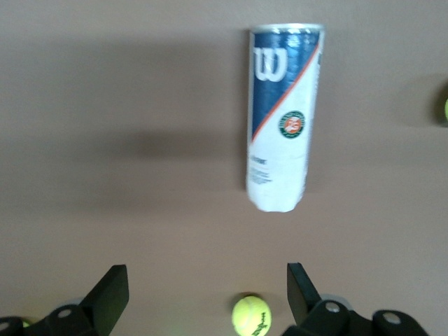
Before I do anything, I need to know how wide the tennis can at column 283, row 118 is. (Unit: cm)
6.9 cm

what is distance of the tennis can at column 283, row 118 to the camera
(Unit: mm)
280 mm

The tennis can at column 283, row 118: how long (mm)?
206 mm

